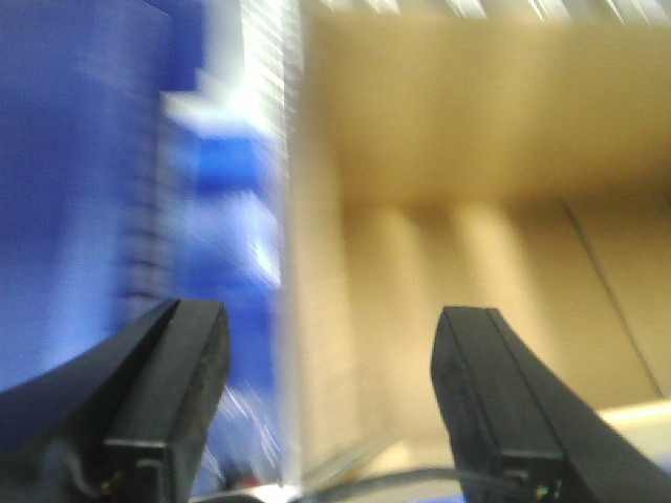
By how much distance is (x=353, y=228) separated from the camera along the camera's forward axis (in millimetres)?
520

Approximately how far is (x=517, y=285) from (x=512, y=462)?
0.445m

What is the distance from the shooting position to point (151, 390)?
86 millimetres

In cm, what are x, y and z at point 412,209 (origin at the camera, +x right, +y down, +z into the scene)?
(9.1, -1.8, 52.6)

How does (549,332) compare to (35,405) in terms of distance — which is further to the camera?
(549,332)

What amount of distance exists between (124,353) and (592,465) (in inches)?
2.87

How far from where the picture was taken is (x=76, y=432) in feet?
0.226

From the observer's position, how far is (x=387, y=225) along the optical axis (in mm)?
522

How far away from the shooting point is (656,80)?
0.397 m

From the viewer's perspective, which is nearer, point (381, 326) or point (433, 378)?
point (433, 378)

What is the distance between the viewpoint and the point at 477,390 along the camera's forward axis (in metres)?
0.087

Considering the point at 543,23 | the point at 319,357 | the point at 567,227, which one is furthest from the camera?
the point at 567,227

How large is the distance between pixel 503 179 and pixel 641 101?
12.5cm

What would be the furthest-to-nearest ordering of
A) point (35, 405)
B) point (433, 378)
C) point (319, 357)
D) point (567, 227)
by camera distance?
point (567, 227) > point (319, 357) > point (433, 378) > point (35, 405)

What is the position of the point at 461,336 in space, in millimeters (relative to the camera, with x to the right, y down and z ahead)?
(27, 22, 103)

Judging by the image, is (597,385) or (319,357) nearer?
(319,357)

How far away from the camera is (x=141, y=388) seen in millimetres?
86

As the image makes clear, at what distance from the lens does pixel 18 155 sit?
17.65 inches

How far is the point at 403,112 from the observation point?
413mm

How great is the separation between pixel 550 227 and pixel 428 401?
0.741 feet

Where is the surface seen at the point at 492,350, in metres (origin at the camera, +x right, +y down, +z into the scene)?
(0.032, 0.023, 0.098)

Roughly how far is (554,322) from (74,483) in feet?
1.548

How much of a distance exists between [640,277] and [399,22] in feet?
1.146
